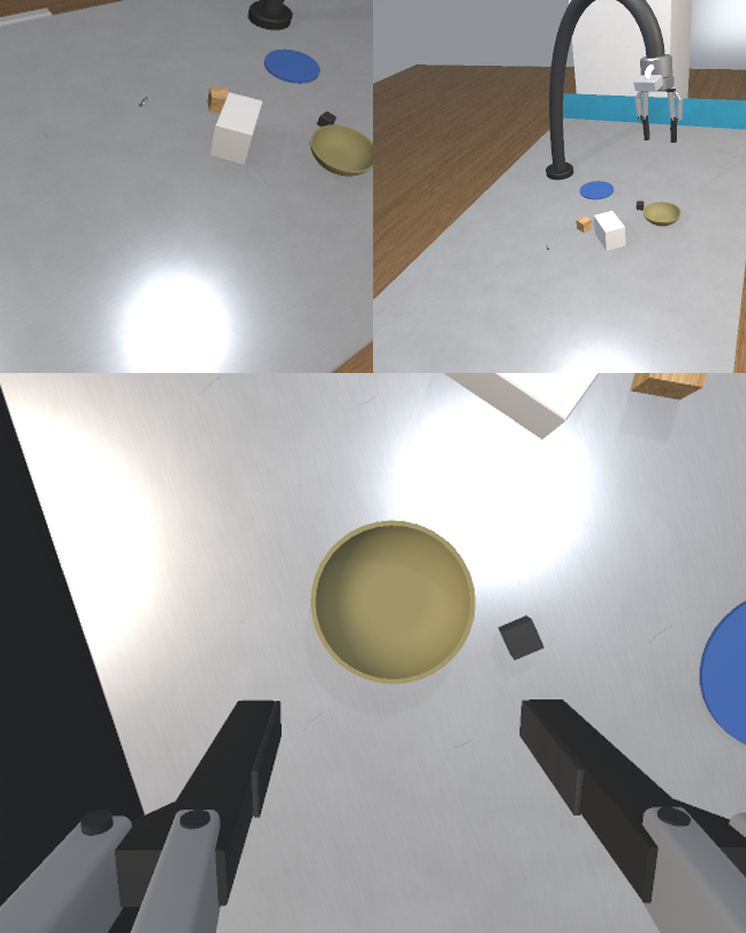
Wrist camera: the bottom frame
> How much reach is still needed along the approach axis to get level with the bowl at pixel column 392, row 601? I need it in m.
0.221 m
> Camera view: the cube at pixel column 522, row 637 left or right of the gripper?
right
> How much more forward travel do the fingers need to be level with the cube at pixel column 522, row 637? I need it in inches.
7.7 in
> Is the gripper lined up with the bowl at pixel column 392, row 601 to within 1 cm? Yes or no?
no
